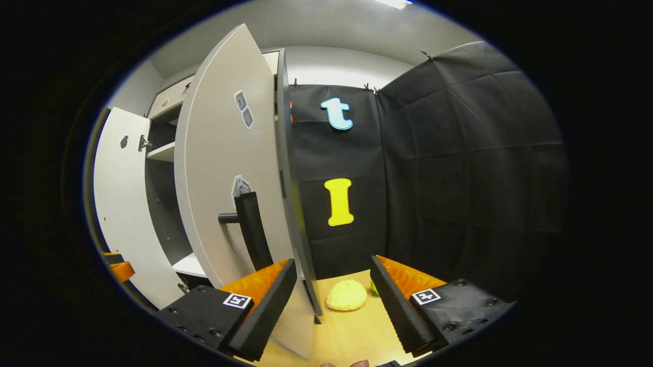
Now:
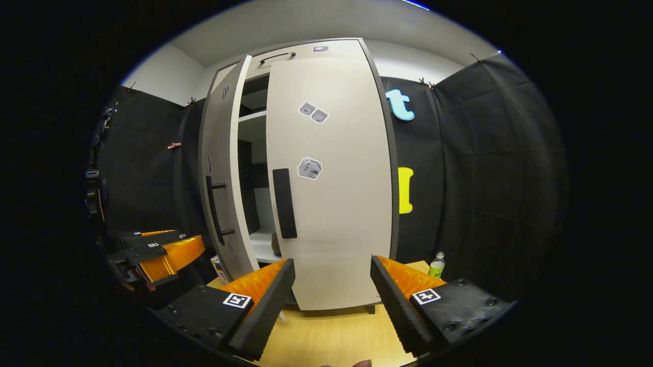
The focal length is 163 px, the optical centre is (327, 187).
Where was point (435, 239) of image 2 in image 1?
[385, 247]
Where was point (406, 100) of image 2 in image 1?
[345, 108]
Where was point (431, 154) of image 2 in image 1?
[371, 162]
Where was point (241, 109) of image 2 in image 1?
[176, 131]
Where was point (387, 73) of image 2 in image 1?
[330, 81]
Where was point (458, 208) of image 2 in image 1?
[404, 215]
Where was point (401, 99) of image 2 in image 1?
[340, 107]
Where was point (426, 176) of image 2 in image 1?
[366, 185]
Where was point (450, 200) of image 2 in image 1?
[394, 207]
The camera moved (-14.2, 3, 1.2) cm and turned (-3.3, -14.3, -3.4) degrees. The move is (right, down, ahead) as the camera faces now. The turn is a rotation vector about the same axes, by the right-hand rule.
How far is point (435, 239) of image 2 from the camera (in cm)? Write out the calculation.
Same point in image 1: (385, 247)
Lens distortion: too large to triangulate
Depth ≈ 92.5 cm
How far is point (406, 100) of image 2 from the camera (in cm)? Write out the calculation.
Same point in image 1: (345, 108)
Lens distortion: too large to triangulate
Depth ≈ 85.1 cm
